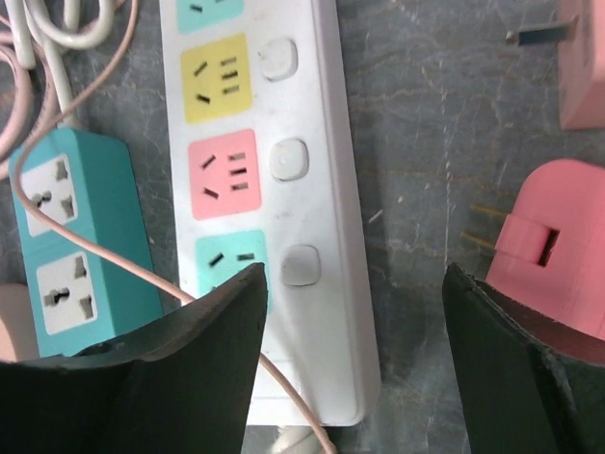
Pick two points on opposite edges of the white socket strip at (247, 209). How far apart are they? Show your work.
Physical size ≈ 8.0 cm
Edges: (175, 218), (358, 196)
Size in pixels = √((358 - 175)² + (218 - 196)²) = 184 px
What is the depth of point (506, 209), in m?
0.168
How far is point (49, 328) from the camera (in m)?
0.199
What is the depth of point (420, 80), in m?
0.181
